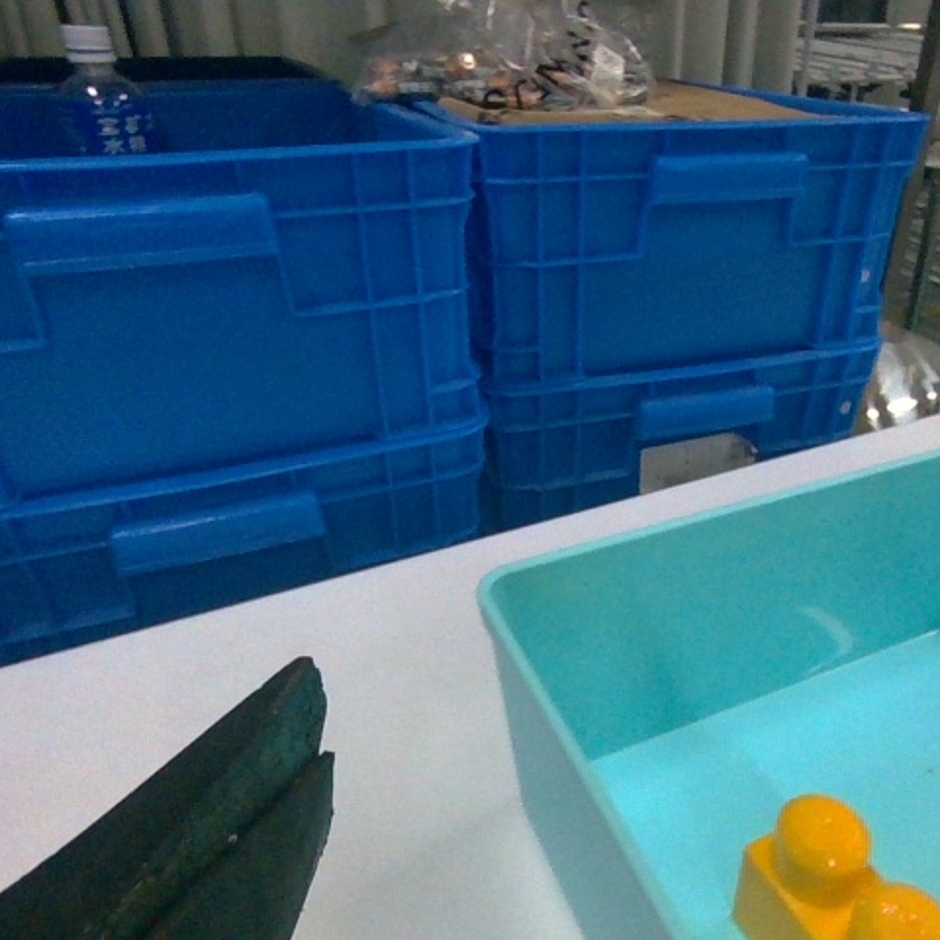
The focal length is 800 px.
Depth-wise, along the approach, the yellow brick at pixel [839, 890] lies in front of the fingers by 5 cm.
To bring the jaws onto the yellow brick at pixel [839, 890] vertically in the wrist view, the gripper should travel 12 cm down.
With the gripper as reference, the yellow brick at pixel [839, 890] sits to the right.
